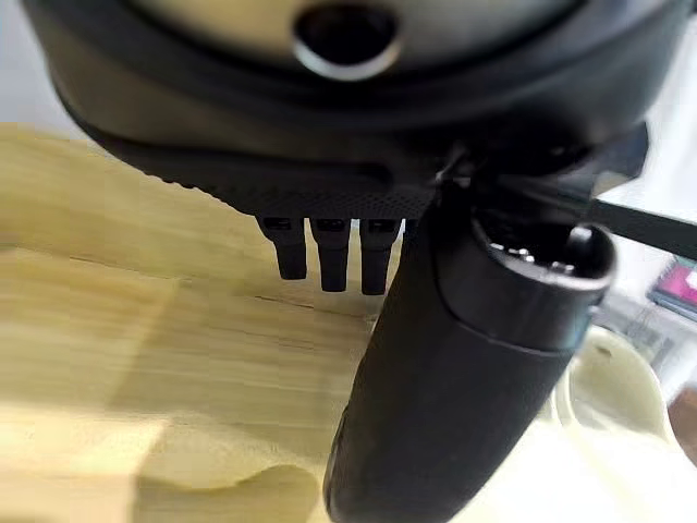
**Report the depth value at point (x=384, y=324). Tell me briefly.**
Point (x=384, y=324) is at a depth of 2.7 inches.

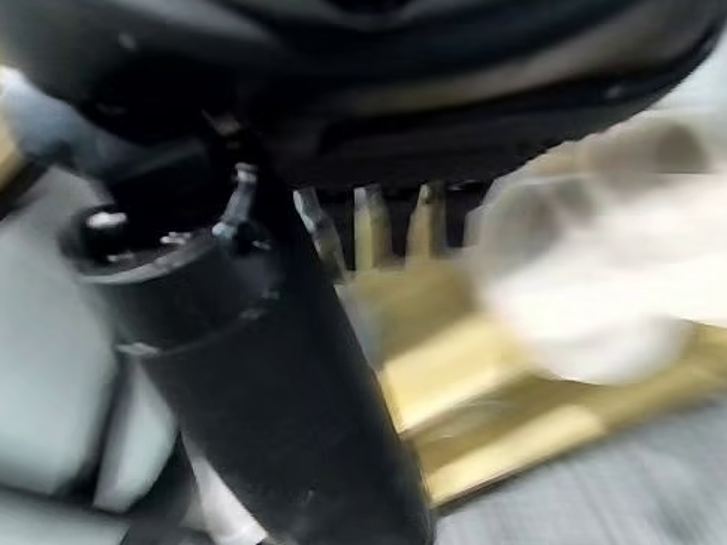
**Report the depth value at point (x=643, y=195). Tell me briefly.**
Point (x=643, y=195) is at a depth of 12.5 inches.

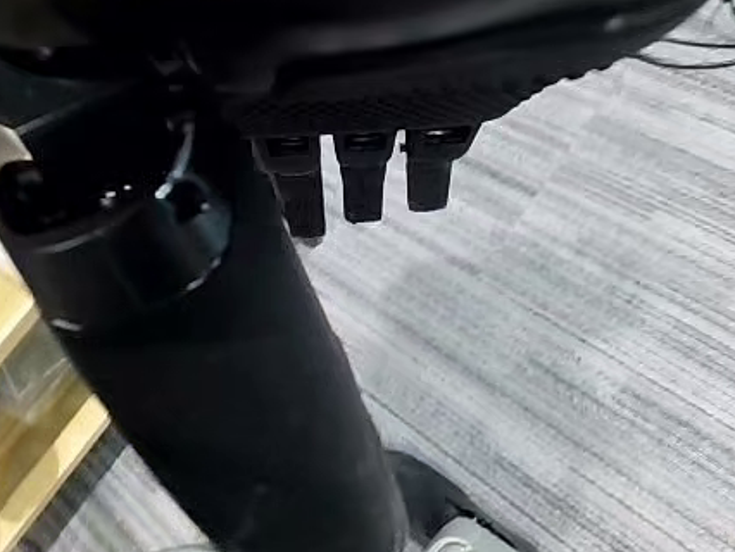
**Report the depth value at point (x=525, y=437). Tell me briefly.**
Point (x=525, y=437) is at a depth of 22.0 inches.

